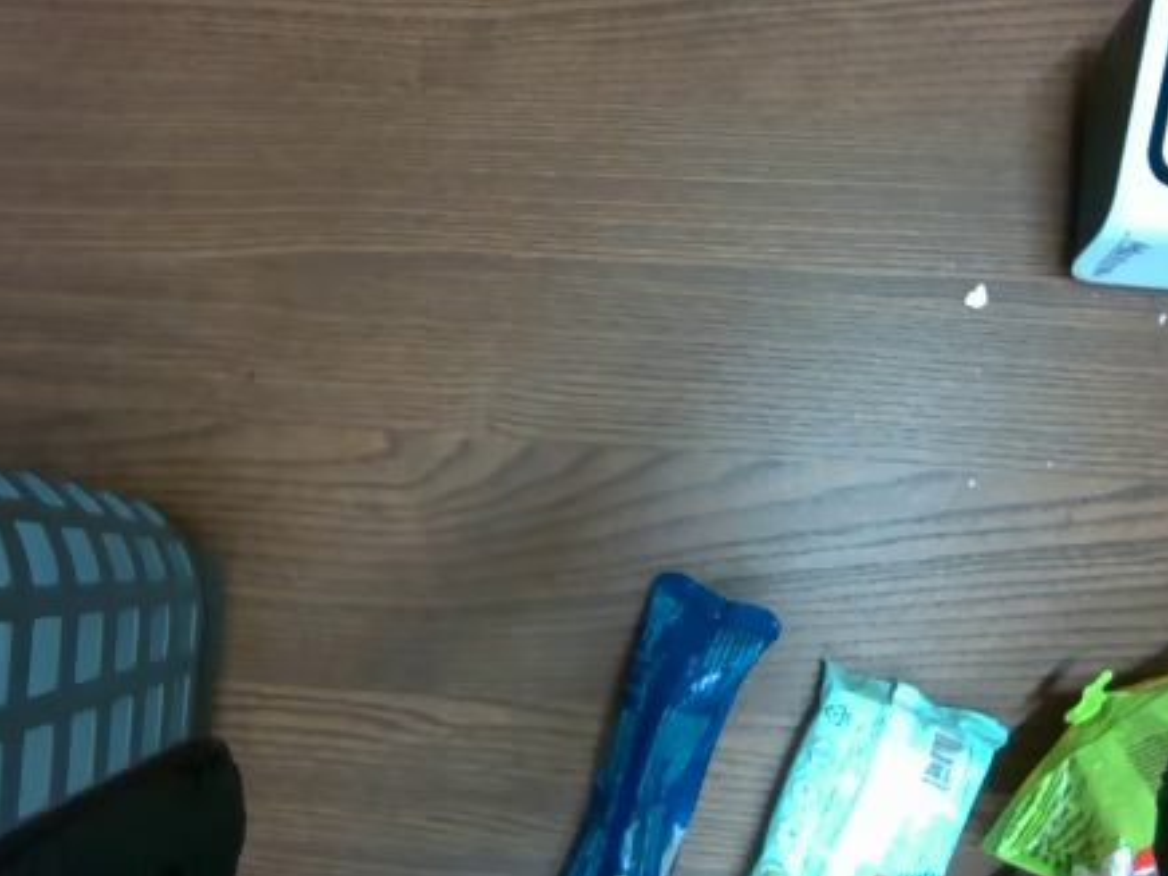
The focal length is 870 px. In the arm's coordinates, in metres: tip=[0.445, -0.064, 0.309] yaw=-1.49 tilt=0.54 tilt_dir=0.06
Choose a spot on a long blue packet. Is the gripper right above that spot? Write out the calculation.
Long blue packet: pixel (711, 636)
Where the gripper would land: (675, 615)
Error right in the image ≈ 0.015 m
Error up in the image ≈ -0.008 m
Image right, in the arm's axes = (cos(yaw), sin(yaw)) = (cos(-1.49), sin(-1.49)) = (0.081, -0.997)
Image up, in the arm's axes = (-sin(yaw), cos(yaw)) = (0.997, 0.081)
Move = error right × image right + error up × image up = 0.015 × (0.081, -0.997) + (-0.008) × (0.997, 0.081) = (-0.007, -0.016) m
Goal = tip + move = (0.445, -0.064) + (-0.007, -0.016) = (0.438, -0.080) m
Length of the move = √((-0.007)² + (-0.016)²) = 0.017 m
Lined up (within 0.02 m)? 0.017 < 0.02, so yes
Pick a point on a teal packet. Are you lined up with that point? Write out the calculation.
Teal packet: pixel (893, 756)
Where the gripper would land: (675, 615)
Error right in the image ≈ 0.093 m
Error up in the image ≈ -0.060 m
Image right, in the arm's axes = (cos(yaw), sin(yaw)) = (cos(-1.49), sin(-1.49)) = (0.081, -0.997)
Image up, in the arm's axes = (-sin(yaw), cos(yaw)) = (0.997, 0.081)
Move = error right × image right + error up × image up = 0.093 × (0.081, -0.997) + (-0.060) × (0.997, 0.081) = (-0.052, -0.098) m
Goal = tip + move = (0.445, -0.064) + (-0.052, -0.098) = (0.393, -0.162) m
Length of the move = √((-0.052)² + (-0.098)²) = 0.111 m
Lined up (within 0.02 m)? 0.111 ≥ 0.02, so no
